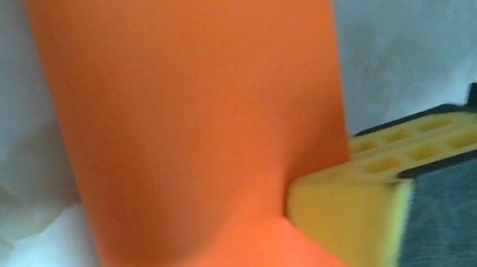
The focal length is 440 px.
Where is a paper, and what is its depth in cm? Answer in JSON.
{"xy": [191, 83], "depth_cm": 11.4}
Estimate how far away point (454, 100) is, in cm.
26.0
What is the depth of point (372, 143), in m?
0.15
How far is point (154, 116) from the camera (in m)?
0.11
